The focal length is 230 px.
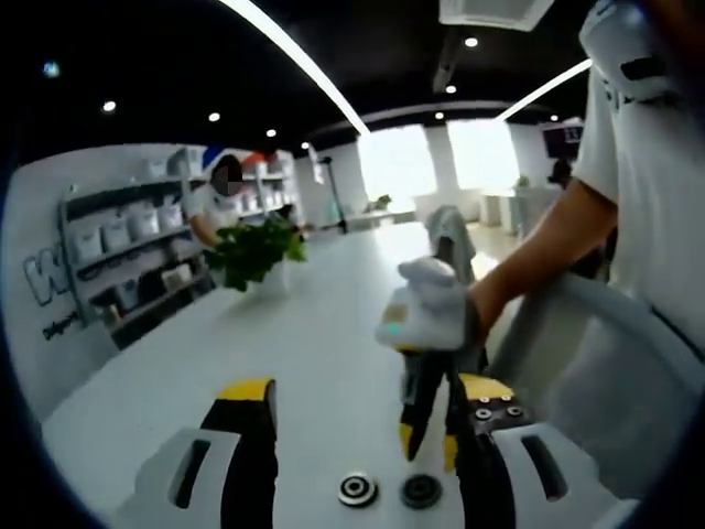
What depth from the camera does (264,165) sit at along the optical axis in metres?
3.30

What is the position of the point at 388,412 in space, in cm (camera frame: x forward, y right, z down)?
(28.4, 3.9, 19.6)

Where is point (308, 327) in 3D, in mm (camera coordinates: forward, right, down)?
(573, -129, 141)

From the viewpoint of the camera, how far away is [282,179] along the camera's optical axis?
3967 millimetres

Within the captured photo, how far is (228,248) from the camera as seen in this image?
0.71 meters

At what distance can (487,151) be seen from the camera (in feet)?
13.70

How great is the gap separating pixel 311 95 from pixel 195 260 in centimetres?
326.9

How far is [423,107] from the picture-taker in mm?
3608

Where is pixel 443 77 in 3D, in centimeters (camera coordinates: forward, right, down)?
(263.2, 133.7, -312.0)

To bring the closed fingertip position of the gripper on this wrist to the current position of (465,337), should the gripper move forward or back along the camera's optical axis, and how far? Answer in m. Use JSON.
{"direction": "forward", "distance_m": 0.056}

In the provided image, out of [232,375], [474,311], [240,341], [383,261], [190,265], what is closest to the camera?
[474,311]

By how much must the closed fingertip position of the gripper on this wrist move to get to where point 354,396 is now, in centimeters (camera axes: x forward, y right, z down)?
(21.3, -1.3, 13.4)

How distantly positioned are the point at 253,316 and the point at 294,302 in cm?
14.6

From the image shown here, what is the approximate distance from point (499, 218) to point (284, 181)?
4.46 meters

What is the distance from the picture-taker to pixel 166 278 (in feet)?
5.83

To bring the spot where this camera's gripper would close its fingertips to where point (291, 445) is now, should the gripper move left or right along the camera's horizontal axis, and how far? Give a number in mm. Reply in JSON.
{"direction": "left", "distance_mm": 96}

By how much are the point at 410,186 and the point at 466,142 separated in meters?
1.70

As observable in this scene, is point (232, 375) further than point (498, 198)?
No

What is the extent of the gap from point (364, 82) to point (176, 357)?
438.5 centimetres

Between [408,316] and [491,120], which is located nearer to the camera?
[408,316]

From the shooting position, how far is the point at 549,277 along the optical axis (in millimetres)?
209

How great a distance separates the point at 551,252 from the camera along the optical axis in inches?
7.80

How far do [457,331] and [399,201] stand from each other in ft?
16.75

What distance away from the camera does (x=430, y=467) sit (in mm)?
186

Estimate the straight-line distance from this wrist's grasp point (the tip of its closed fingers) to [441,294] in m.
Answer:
0.08

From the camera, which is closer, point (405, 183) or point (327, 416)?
point (327, 416)

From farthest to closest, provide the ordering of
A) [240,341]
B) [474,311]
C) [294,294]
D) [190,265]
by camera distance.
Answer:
[190,265]
[294,294]
[240,341]
[474,311]
